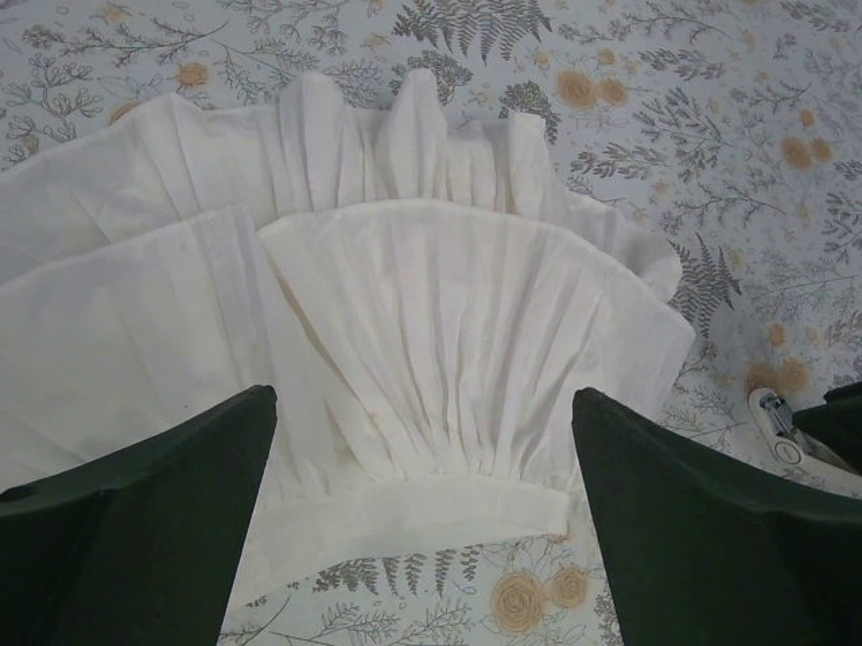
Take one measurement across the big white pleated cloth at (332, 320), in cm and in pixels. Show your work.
Actual span: about 31.8 cm
Endpoints: (297, 82), (368, 555)
Span in the image = sqrt((368 - 297)^2 + (555 - 82)^2) = 478 px
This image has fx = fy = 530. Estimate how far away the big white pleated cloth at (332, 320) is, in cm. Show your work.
Depth = focal length * actual span / span in the image = 530 * 31.8 / 478 = 35.3 cm
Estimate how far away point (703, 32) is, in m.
0.54
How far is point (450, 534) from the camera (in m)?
0.33
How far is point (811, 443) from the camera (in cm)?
43.2
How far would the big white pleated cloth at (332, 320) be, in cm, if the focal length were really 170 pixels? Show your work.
Depth = focal length * actual span / span in the image = 170 * 31.8 / 478 = 11.3 cm
